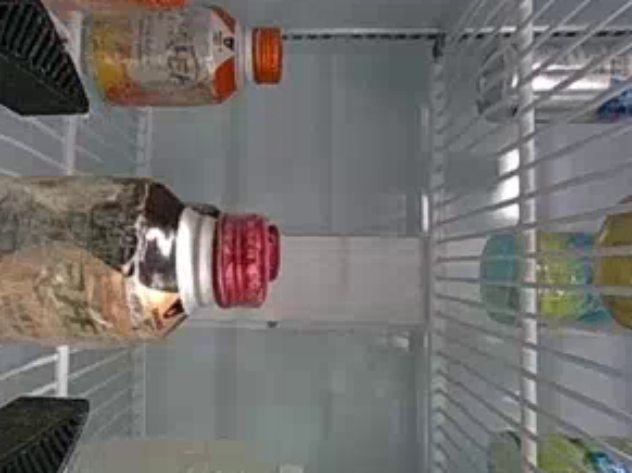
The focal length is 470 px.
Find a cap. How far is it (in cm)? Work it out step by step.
Position in the image: (246, 237)
Opposite edges: (246, 215), (246, 307)
Size in the image = 307 - 215 = 92 px
True size: about 3.7 cm
Depth = focal length * true size / size in the image = 470 * 3.7 / 92 = 18.9 cm
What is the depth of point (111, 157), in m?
0.415
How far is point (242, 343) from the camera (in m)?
0.467
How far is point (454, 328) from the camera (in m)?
0.415
